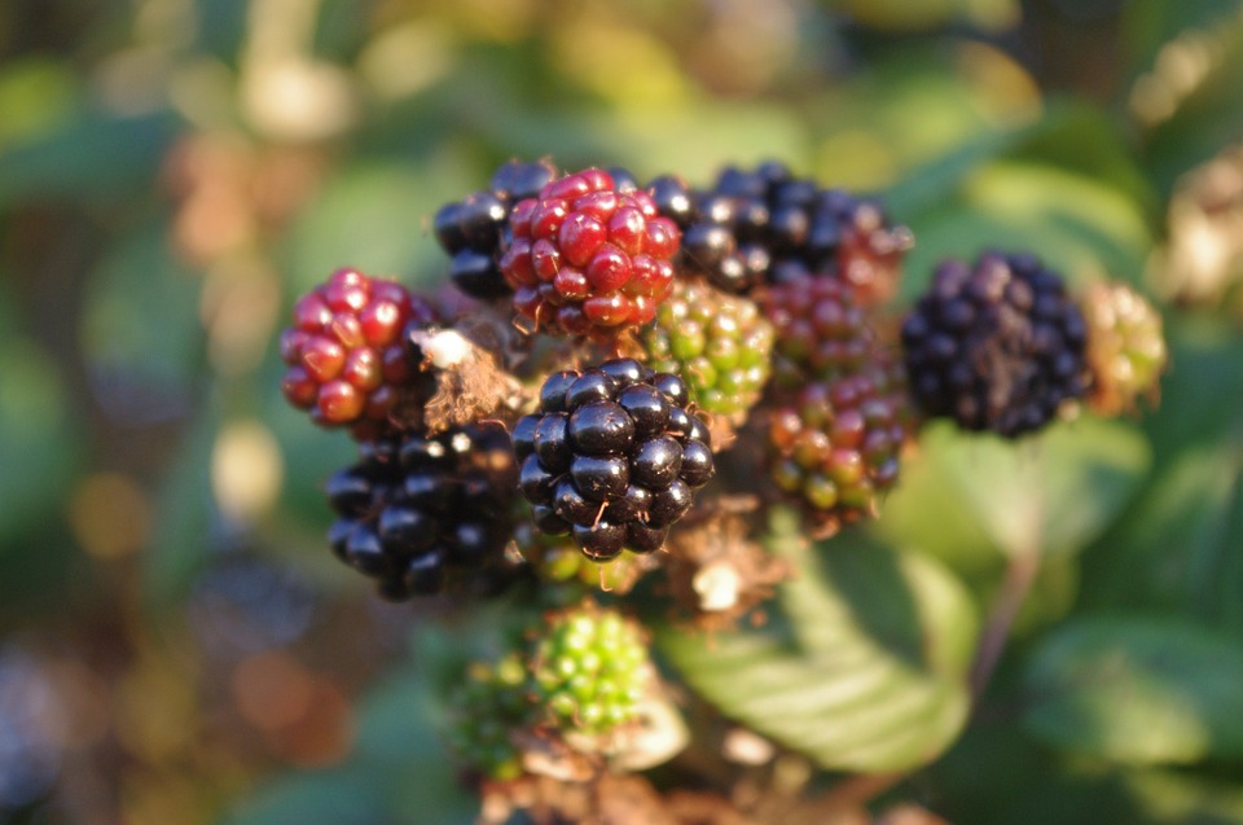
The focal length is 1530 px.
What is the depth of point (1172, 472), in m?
0.200
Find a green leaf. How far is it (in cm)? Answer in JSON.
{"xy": [844, 657], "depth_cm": 16.3}
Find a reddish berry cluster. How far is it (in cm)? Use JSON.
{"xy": [589, 257], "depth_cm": 13.4}
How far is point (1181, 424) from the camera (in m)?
0.206
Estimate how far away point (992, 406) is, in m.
0.162
